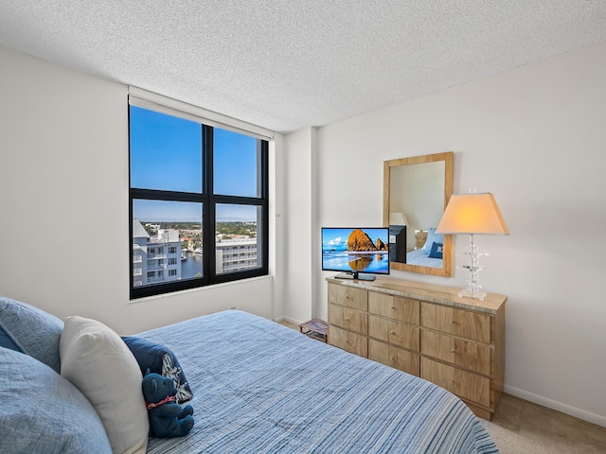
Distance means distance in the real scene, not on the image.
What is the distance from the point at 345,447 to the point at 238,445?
1.23ft

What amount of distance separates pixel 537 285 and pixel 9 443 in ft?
9.45

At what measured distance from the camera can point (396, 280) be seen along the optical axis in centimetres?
291

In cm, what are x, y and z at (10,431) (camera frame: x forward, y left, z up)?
(60, 60, -42)

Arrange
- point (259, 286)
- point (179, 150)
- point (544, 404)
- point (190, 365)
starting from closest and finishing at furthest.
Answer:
1. point (190, 365)
2. point (544, 404)
3. point (179, 150)
4. point (259, 286)

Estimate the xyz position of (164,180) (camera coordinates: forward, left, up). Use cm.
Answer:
(302, 144, 49)

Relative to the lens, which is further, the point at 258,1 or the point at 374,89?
the point at 374,89

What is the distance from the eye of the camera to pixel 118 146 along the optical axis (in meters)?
2.57

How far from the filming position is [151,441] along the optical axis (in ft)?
3.42

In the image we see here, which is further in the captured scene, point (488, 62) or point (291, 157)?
point (291, 157)

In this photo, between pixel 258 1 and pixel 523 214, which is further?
pixel 523 214

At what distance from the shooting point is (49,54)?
83.0 inches

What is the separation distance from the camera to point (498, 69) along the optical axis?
2.31 metres

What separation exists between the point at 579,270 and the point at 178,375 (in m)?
2.63

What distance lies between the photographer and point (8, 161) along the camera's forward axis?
80.8 inches

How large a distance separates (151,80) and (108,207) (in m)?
1.15

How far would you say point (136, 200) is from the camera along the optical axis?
284cm

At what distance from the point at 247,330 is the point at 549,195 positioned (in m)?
2.41

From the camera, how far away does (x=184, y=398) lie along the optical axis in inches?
49.0

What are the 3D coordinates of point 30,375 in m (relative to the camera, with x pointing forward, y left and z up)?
(0.77, 0.72, -0.39)

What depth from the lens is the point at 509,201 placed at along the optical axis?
7.63 feet

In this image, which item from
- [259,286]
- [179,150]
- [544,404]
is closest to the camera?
[544,404]

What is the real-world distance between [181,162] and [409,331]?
280cm
